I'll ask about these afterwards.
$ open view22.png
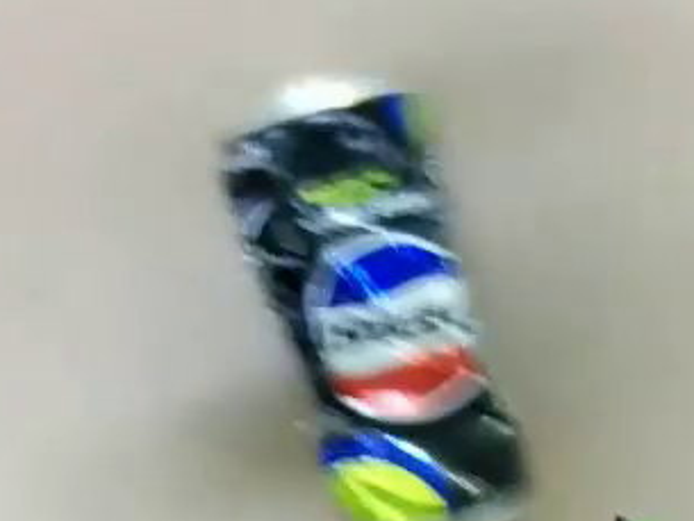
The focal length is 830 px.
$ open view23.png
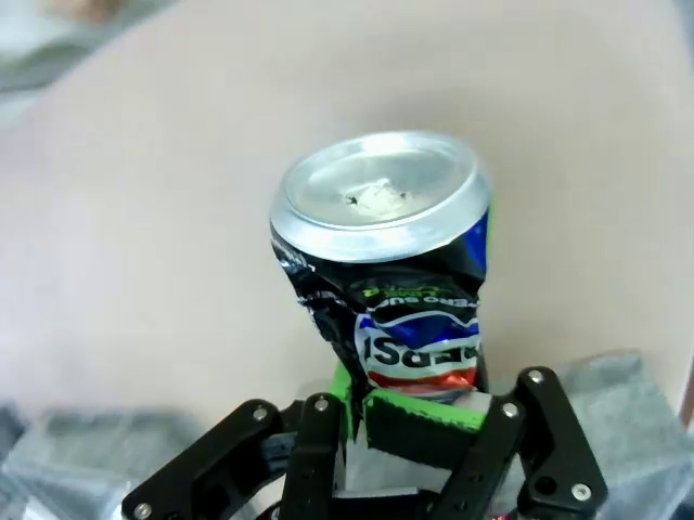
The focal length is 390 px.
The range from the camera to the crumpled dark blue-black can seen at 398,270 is 99 mm.
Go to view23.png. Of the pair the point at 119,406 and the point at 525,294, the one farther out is the point at 119,406.
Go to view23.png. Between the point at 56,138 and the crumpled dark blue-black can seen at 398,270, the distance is 315 mm.
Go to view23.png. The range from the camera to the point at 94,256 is 283 mm.
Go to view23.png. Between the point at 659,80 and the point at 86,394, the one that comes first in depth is the point at 659,80.
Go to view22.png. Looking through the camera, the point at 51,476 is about 223 mm away.
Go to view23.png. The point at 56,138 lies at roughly 248 mm from the camera.
